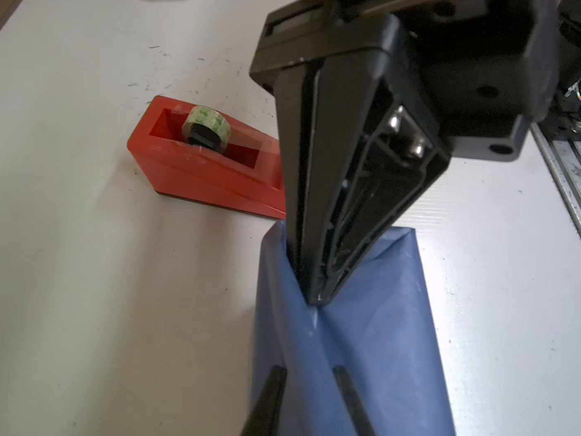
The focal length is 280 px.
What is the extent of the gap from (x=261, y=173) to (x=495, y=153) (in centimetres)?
17.8

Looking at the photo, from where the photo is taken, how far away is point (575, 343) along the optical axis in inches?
9.07

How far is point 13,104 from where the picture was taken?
1.117 feet

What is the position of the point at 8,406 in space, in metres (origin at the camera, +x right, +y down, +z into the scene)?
(-0.202, 0.127, 0.210)

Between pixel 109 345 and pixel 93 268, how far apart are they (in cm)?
6.6

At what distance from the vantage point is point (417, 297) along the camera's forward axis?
0.394 feet

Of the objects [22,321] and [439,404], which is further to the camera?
[22,321]

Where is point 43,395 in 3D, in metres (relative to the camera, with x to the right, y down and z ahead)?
(-0.181, 0.123, 0.213)

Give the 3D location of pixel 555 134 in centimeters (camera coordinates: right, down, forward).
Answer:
(34.4, -10.1, 33.5)

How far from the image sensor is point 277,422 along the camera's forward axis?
2.92 inches

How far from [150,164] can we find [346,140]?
0.697 ft

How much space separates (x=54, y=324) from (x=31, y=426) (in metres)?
0.07

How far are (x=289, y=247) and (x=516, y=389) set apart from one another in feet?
0.81

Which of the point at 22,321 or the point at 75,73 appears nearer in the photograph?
the point at 22,321

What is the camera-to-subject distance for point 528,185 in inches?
12.08

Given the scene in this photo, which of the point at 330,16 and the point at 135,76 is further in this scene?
the point at 135,76

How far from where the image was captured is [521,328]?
9.28 inches

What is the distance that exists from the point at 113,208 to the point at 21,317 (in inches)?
4.16

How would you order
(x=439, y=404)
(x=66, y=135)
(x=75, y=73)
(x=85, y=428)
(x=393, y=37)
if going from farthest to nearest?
(x=75, y=73) → (x=66, y=135) → (x=85, y=428) → (x=439, y=404) → (x=393, y=37)

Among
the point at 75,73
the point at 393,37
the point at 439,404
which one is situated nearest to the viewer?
the point at 393,37

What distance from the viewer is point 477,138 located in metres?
0.09

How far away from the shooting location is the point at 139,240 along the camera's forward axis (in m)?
0.27

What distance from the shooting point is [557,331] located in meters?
0.23
